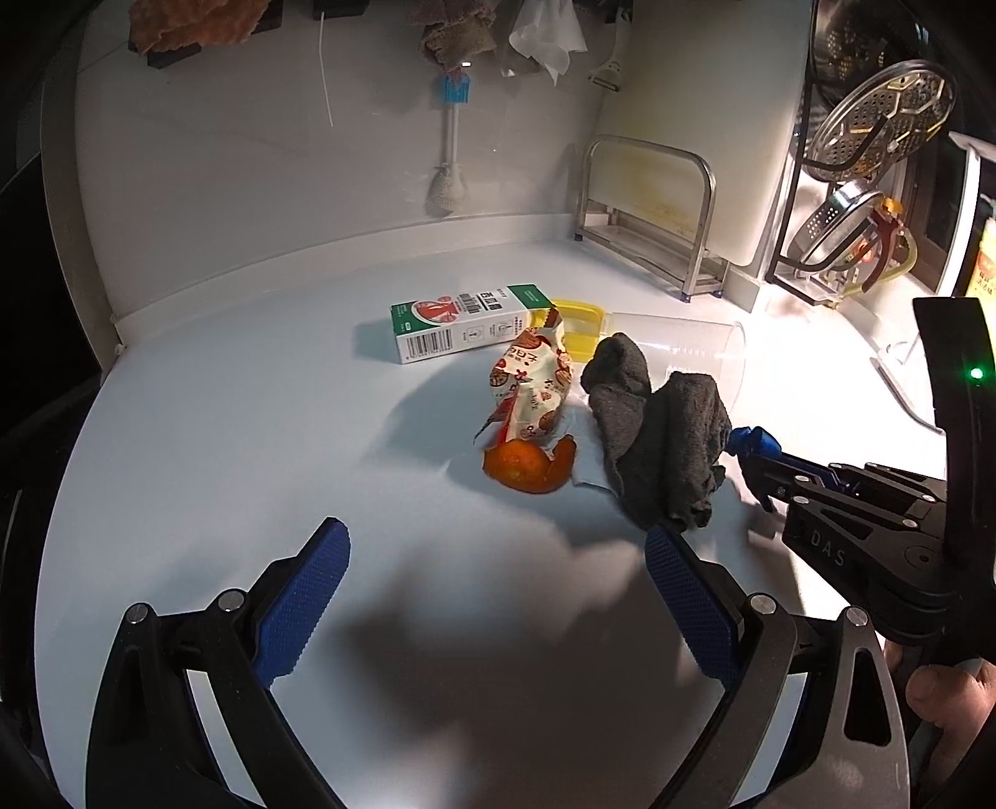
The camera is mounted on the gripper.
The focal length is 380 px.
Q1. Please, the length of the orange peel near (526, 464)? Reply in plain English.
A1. I make the orange peel near (526, 464) about 4.6 cm.

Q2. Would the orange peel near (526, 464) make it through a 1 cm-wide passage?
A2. no

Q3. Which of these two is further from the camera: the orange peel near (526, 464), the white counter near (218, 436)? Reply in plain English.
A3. I think the white counter.

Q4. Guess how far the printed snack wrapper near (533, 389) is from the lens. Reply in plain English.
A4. 17.8 cm.

